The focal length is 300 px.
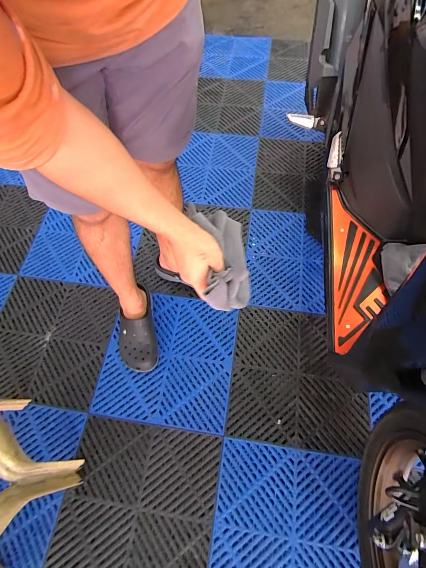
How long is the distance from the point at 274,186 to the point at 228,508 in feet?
3.56

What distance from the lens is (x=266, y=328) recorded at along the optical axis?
97.2cm

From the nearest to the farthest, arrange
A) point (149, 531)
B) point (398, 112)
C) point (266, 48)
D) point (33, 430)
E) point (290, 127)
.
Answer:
point (398, 112) → point (149, 531) → point (33, 430) → point (290, 127) → point (266, 48)

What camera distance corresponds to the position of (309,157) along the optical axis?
128.8 centimetres

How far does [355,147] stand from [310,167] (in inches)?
23.23

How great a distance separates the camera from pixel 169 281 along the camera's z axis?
1057 millimetres

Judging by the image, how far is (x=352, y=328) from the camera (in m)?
0.67

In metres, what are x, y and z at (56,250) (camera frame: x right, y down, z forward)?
(-0.581, -0.124, 1.124)

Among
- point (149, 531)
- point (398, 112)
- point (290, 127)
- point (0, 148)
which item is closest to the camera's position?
point (0, 148)

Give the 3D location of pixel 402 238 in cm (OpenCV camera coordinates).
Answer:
(44.7, -10.7, 71.2)

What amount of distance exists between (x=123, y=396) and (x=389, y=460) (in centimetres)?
68.8

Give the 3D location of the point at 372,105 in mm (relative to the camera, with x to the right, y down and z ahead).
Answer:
(339, -377, 639)

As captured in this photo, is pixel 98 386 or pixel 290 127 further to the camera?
pixel 290 127

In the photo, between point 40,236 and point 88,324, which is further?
point 40,236

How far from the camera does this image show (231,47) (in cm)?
158.2

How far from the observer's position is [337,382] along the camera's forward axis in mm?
882

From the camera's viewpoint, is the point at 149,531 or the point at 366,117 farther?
the point at 149,531

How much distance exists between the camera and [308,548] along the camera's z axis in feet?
2.34

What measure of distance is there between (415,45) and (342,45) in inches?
20.65

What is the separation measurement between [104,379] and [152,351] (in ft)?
0.55

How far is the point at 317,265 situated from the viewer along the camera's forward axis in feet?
3.48

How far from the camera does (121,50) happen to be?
41.0 centimetres

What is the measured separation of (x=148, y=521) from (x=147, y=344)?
17.03 inches
